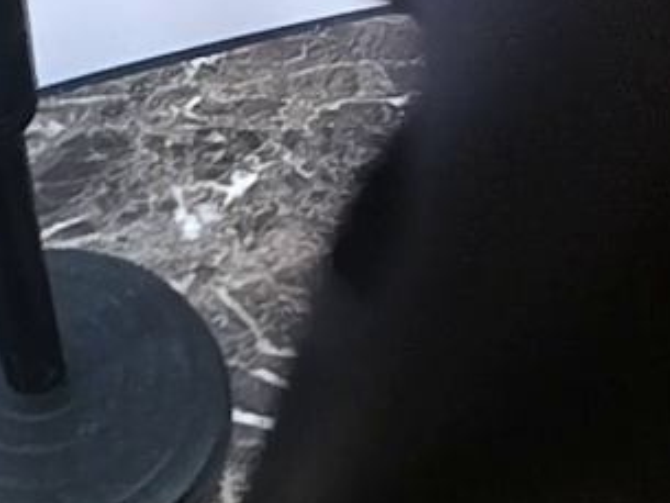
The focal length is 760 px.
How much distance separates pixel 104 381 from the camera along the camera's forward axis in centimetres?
20.0

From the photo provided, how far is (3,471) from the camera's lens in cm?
17.5

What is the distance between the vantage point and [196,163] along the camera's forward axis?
0.957ft

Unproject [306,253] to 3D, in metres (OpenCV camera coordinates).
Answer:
(-0.010, 0.001, 0.267)

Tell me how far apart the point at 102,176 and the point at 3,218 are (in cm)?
14.1

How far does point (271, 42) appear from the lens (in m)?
0.36

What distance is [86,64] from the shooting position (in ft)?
1.13

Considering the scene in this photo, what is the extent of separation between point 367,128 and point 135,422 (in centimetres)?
17.6

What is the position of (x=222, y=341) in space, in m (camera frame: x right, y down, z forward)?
(-0.035, 0.029, 0.236)

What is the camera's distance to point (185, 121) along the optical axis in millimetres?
309

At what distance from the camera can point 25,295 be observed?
161 mm

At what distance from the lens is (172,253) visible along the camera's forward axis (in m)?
0.26

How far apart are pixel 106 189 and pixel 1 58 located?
0.537 feet

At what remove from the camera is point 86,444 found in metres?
0.18

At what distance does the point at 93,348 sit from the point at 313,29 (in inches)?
9.97

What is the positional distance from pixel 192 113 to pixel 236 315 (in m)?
0.11

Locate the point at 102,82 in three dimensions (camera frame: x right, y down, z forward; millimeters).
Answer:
(-105, -78, 327)
